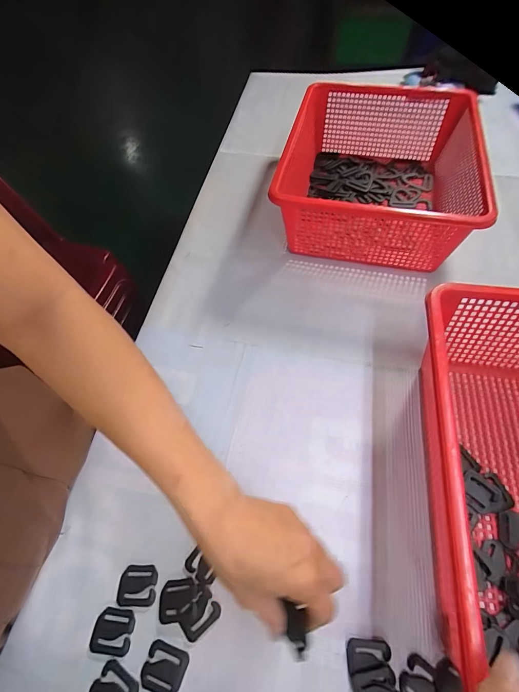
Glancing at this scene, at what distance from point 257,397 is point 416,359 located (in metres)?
0.223

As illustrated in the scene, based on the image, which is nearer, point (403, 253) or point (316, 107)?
point (403, 253)

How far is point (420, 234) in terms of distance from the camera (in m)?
0.475

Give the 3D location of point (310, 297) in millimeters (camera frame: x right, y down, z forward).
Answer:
(81, -78, 542)

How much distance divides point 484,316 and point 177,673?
1.587 ft

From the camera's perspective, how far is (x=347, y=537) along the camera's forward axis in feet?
1.195

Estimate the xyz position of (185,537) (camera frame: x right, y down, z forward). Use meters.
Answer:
(-0.081, 0.208, 0.368)

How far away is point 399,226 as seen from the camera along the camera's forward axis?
46.7 cm

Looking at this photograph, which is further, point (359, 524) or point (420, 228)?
point (420, 228)

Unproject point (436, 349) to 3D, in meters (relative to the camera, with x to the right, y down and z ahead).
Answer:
(0.177, 0.004, 0.337)

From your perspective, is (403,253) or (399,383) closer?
(399,383)

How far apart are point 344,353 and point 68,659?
1.460 ft

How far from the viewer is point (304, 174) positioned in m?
0.748

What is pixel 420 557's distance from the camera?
349 millimetres

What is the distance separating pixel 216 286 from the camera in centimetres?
56.6

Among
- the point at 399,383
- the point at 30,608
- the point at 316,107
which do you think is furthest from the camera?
the point at 316,107

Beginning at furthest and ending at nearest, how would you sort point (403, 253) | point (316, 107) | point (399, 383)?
point (316, 107) → point (403, 253) → point (399, 383)

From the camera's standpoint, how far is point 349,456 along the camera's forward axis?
40.8 centimetres

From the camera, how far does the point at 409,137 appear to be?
2.165 ft

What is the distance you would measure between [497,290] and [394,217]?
6.32 inches

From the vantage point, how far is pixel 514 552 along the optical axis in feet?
1.123

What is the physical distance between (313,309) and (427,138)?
44.8cm
